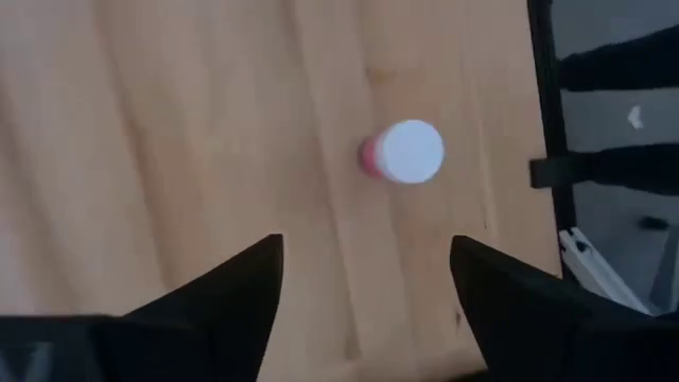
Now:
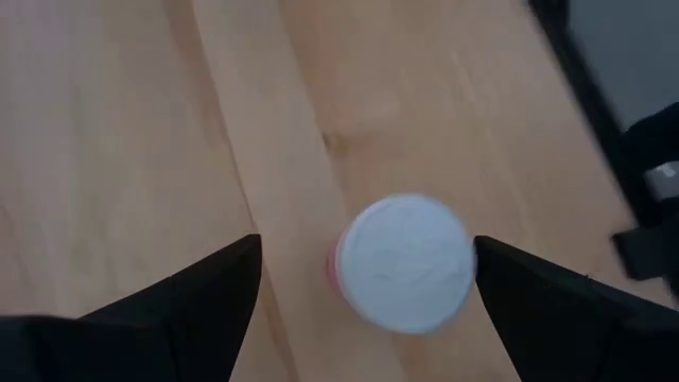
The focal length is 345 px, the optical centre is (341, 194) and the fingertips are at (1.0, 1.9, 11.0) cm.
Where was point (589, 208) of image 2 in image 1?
[520, 141]
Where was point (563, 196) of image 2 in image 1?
[507, 132]
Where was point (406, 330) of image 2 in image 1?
[409, 181]
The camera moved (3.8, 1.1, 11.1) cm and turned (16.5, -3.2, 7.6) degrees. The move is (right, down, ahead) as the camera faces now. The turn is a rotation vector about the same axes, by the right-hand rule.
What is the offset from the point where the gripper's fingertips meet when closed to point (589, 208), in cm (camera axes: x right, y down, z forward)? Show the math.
In image 1: (520, 141)
Lens distortion: small
With the camera's turn undone = (520, 141) rotated by (-16.5, 3.2, -7.6) degrees = (541, 216)
Parallax in x = 541 − 589 = -48 px
Pixels from centre = 541 − 341 = 200 px
Depth = (focal length × move right − pixels from centre × move ahead) / parallax = (345 × 3.8 − 200 × 11.1) / (-48) = (1311 − 2220) / (-48) = -909 / (-48) = 18.9 cm
Right of the camera = (x − centre x) × depth / focal length = (589 − 341) × 18.9 / 345 = 13.6 cm
Down from the camera = (y − centre y) × depth / focal length = (208 − 194) × 18.9 / 345 = 0.8 cm
Offset = (right, down, depth) − fingertips = (13.6, 0.8, 18.9) − (1.0, 1.9, 11.0) = (12.6, -1.1, 7.9) cm
Would the fingertips close on that exact spot? no
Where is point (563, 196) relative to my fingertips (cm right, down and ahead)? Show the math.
In image 1: (507, 132)
Lens distortion: small
With the camera's turn undone = (507, 132) rotated by (-16.5, 3.2, -7.6) degrees = (525, 209)
Parallax in x = 525 − 563 = -38 px
Pixels from centre = 525 − 341 = 184 px
Depth = (focal length × move right − pixels from centre × move ahead) / parallax = (345 × 3.8 − 184 × 11.1) / (-38) = (1311 − 2042.4) / (-38) = -731.4 / (-38) = 19.2 cm
Right of the camera = (x − centre x) × depth / focal length = (563 − 341) × 19.2 / 345 = 12.4 cm
Down from the camera = (y − centre y) × depth / focal length = (196 − 194) × 19.2 / 345 = 0.1 cm
Offset = (right, down, depth) − fingertips = (12.4, 0.1, 19.2) − (1.0, 1.9, 11.0) = (11.4, -1.8, 8.2) cm
Would the fingertips close on that exact spot? no
